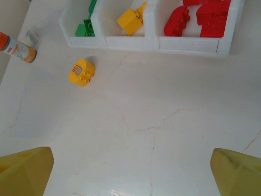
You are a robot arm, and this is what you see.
(1) Tell me the horizontal and vertical moves to align the end effector with the white tray @ (191,44). Report lengths in inches.
Solution: Right by 3.6 in and up by 1.4 in
(2) Tell me whether the jaws would still fall short of the white tray @ (191,44) once pushed 6 in along their axis.
Solution: Yes
